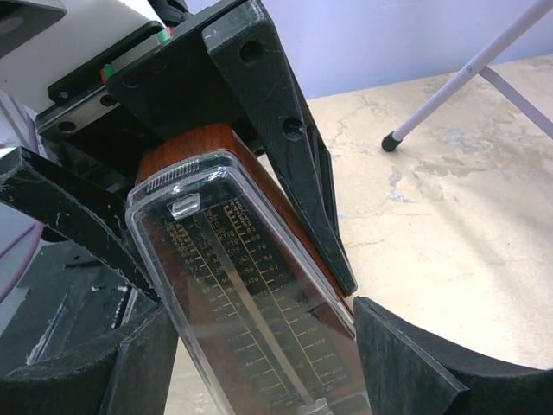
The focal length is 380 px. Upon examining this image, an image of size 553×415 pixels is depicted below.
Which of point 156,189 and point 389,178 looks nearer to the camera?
point 156,189

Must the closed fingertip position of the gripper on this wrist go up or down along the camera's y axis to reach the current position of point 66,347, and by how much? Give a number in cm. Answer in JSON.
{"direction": "down", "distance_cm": 8.3}

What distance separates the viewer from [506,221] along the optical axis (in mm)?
351

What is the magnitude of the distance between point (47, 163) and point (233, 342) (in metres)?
0.099

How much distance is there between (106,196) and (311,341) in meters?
0.108

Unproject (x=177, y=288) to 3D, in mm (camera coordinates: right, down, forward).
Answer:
(-35, 28, 131)

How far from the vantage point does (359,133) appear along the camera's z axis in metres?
0.539

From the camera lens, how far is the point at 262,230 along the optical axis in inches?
4.97

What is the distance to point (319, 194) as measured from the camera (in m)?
0.153

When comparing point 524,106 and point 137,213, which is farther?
point 524,106

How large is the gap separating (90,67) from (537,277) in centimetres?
33.7

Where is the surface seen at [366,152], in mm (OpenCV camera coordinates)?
(118, -72, 495)

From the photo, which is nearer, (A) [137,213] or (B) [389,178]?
(A) [137,213]

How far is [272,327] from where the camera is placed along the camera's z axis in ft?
0.481

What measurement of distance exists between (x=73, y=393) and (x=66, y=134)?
0.115m

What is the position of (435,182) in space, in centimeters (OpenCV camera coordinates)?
(17.6, -2.7, 41.7)

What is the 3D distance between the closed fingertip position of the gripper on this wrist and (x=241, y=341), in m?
0.018

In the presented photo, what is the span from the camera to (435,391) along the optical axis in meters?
0.073

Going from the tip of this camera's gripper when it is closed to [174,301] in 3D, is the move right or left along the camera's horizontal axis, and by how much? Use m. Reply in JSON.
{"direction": "left", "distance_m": 0.032}

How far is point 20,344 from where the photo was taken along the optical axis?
1.065 feet

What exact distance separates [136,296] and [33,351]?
9.4cm

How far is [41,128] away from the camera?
0.456ft

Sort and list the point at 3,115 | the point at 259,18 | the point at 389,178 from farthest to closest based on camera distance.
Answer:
the point at 3,115, the point at 389,178, the point at 259,18

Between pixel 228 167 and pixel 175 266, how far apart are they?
0.130ft

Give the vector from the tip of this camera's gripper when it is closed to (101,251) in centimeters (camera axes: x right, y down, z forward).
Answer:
(-7.1, -1.9, 1.3)

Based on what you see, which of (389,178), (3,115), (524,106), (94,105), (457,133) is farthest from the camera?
(3,115)

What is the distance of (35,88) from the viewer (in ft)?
0.435
